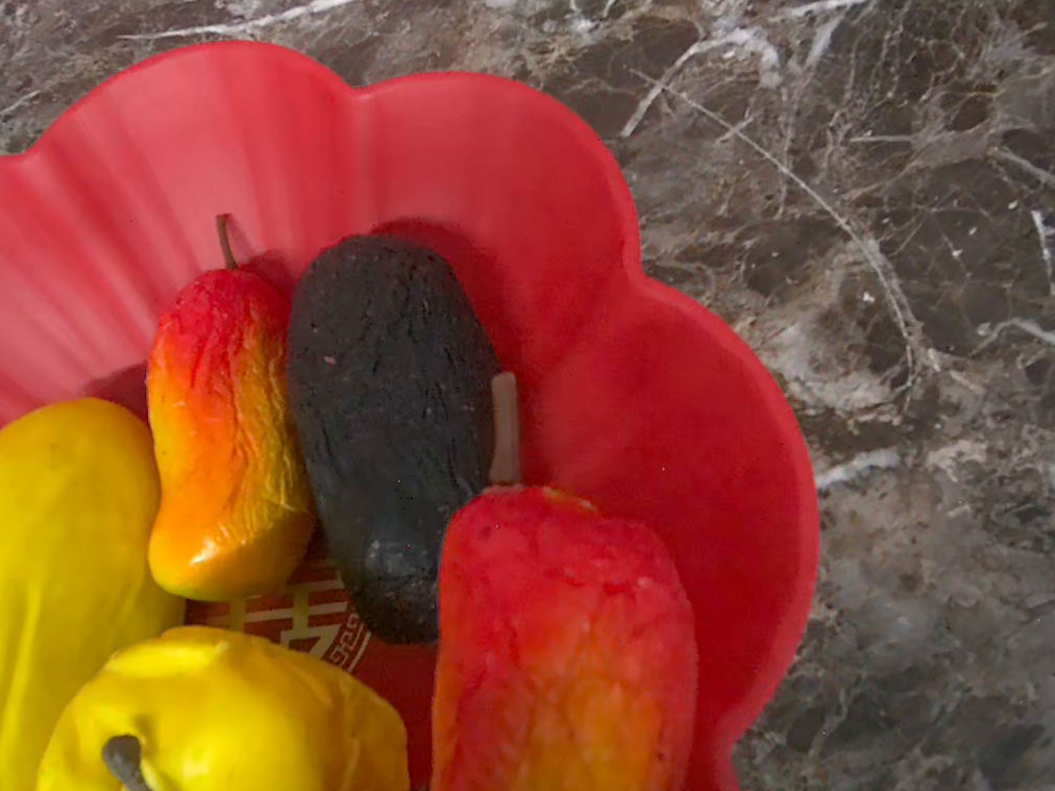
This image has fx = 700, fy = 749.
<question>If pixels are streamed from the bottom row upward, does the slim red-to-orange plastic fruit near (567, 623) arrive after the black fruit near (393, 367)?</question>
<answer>no</answer>
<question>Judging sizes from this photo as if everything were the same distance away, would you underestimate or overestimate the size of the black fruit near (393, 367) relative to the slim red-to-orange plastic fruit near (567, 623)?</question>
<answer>underestimate</answer>
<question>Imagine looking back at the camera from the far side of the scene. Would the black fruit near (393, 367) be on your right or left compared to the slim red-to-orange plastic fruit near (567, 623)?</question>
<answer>right</answer>
